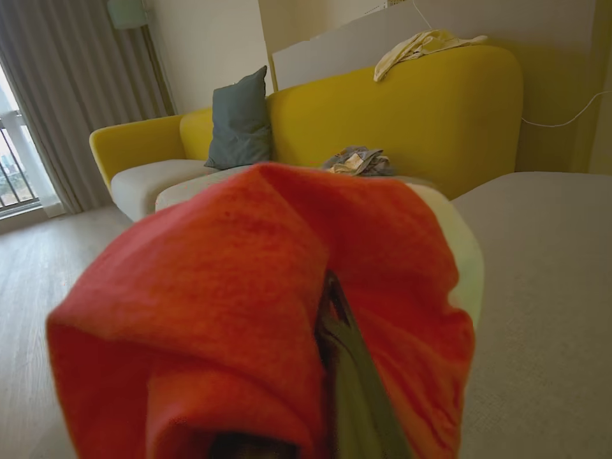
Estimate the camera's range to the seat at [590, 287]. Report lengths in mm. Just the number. 326
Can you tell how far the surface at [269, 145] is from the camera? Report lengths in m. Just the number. 1.438
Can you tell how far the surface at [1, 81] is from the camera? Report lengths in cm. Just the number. 239.2
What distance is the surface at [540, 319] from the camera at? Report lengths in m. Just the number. 0.298
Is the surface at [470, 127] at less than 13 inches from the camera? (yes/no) no
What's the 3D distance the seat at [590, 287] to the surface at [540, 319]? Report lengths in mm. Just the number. 86
